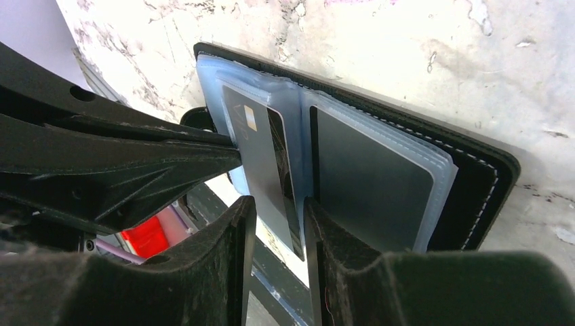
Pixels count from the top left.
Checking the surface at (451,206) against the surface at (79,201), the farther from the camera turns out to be the surface at (79,201).
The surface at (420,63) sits 3.2 inches from the camera.
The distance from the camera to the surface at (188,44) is 7.0 inches.
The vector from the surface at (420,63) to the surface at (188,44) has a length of 5.7 inches.
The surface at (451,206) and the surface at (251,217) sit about 3.2 inches from each other.
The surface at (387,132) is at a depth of 3.5 inches.
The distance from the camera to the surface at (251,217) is 5.2 inches.
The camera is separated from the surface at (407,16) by 3.1 inches.
